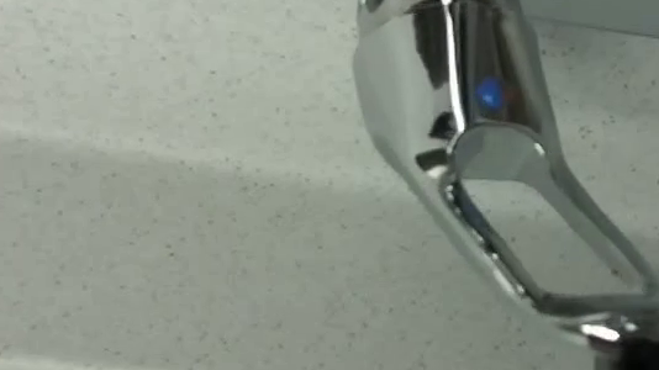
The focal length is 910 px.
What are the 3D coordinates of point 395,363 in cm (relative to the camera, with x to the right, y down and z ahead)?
(2.5, 6.7, 33.5)

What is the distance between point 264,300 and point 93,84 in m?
0.103

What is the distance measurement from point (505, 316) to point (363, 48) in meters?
0.164

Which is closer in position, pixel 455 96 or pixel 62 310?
pixel 455 96

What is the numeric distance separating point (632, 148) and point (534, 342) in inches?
3.47

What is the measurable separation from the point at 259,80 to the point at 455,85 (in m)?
0.153

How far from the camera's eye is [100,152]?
0.384 metres

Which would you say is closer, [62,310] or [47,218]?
[62,310]

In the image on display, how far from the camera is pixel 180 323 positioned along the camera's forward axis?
1.103 feet

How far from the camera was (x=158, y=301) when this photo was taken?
0.341m

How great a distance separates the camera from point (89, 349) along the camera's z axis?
32.6cm

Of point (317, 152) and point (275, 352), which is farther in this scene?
point (317, 152)

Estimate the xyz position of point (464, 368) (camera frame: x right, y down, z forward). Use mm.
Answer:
(51, 70, 338)

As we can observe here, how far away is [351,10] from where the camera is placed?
0.323 meters

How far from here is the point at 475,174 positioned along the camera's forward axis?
201 mm

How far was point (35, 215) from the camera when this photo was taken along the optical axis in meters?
0.360

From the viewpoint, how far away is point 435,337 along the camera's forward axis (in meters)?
0.345

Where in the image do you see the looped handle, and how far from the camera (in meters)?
(463, 53), 0.216 meters
